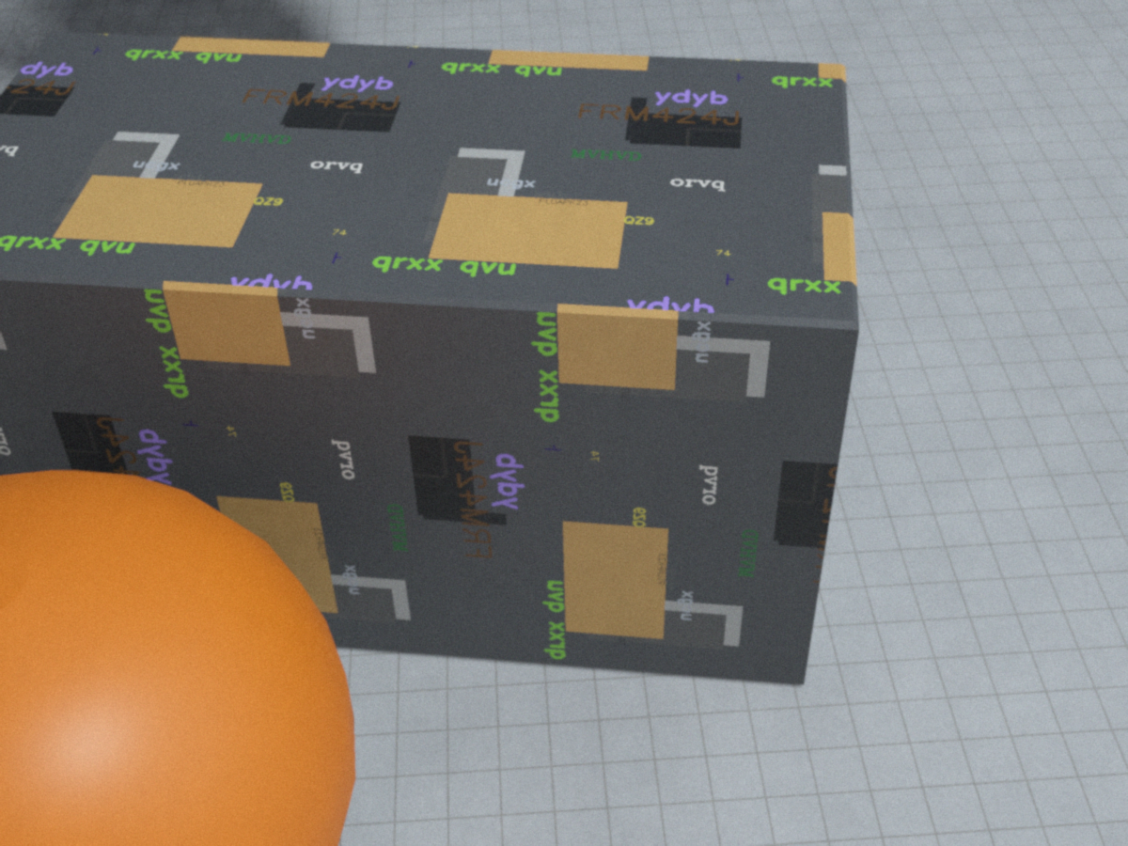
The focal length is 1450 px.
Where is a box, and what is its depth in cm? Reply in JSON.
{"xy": [450, 329], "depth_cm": 19.2}
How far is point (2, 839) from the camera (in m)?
0.149
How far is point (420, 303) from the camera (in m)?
0.189
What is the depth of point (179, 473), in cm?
21.7
